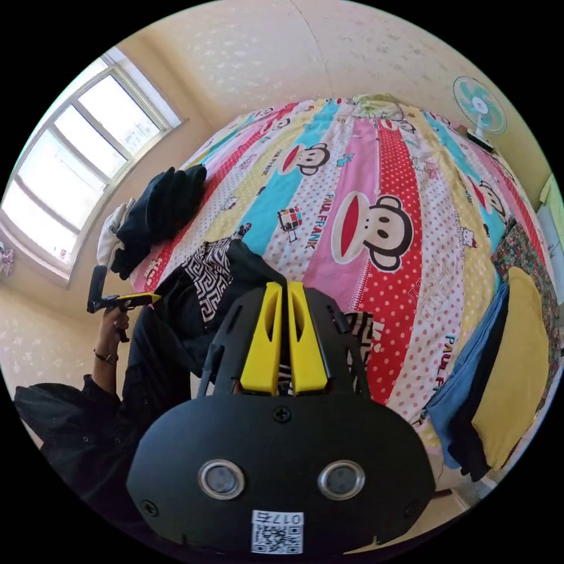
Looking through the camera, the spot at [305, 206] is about 46.2 cm away.
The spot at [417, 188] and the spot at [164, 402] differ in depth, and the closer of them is the spot at [417, 188].
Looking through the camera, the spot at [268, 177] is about 56.0 cm away.
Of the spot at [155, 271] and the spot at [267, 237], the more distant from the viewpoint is the spot at [155, 271].
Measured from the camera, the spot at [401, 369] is 24.2 cm away.
